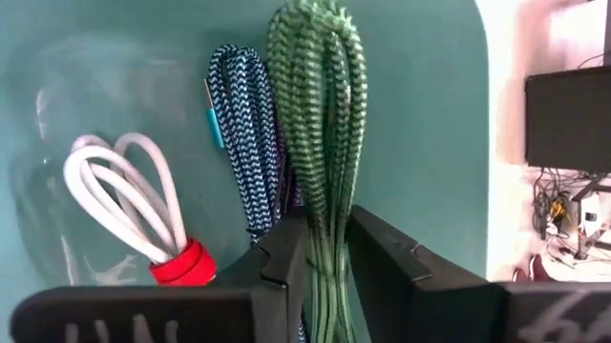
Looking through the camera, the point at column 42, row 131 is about 9.9 centimetres away.
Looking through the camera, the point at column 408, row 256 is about 6.9 centimetres away.
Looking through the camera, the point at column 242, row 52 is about 10.7 centimetres away.
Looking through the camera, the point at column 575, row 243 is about 227.9 centimetres away.
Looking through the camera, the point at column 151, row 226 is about 10.3 centimetres away.
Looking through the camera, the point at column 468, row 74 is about 10.0 centimetres away.
